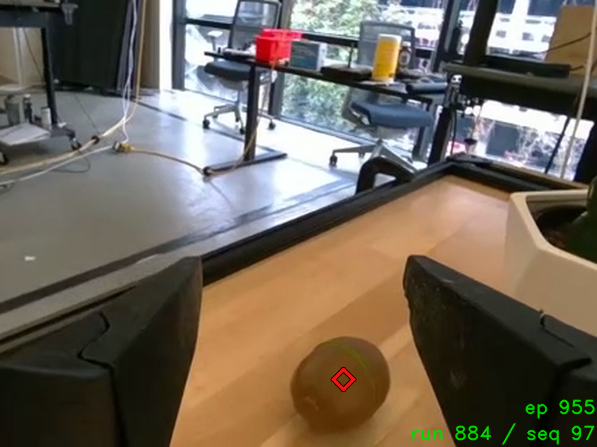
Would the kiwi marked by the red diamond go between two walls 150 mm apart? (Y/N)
Y
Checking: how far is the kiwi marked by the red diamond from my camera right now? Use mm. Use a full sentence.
From the lens, the kiwi marked by the red diamond is about 262 mm away.
